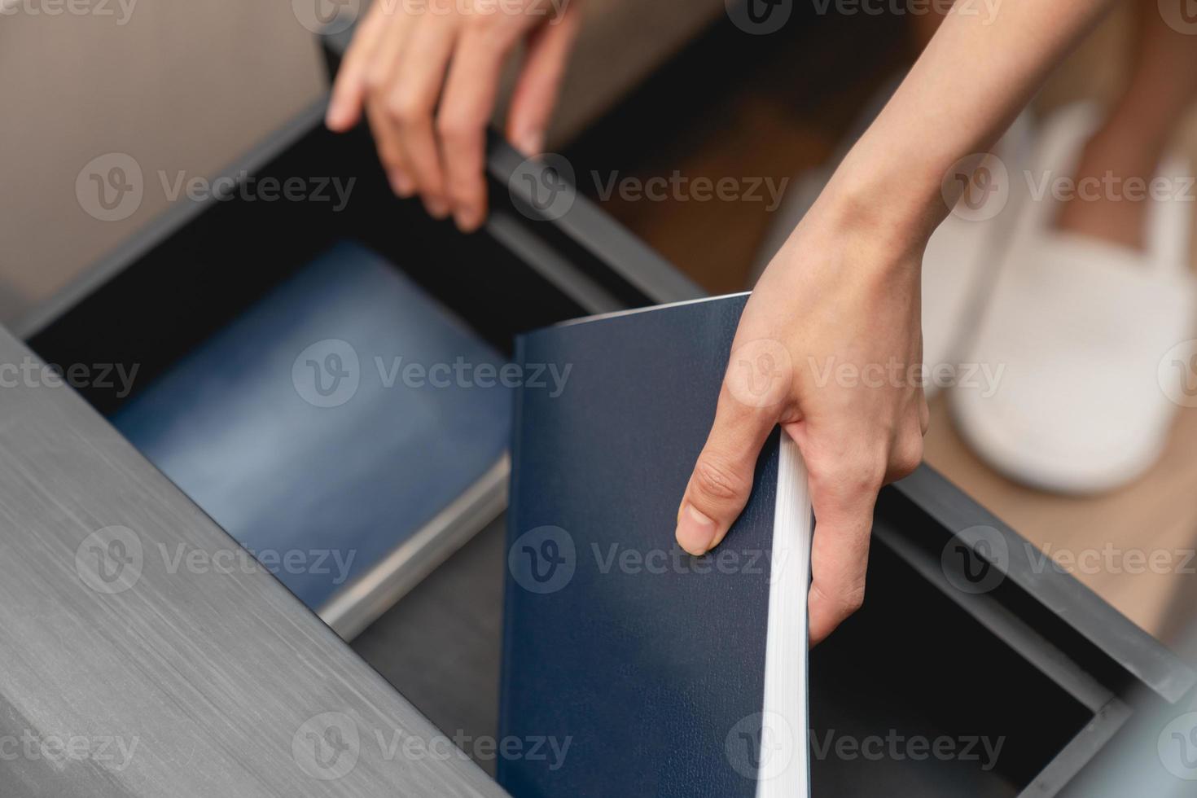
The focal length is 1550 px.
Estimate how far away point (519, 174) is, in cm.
60.9
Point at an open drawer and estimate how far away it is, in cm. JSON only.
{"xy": [339, 357], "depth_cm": 66.2}
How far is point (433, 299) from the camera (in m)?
0.689
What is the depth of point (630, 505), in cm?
51.4
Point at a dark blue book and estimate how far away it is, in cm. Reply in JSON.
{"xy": [328, 420], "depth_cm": 64.6}
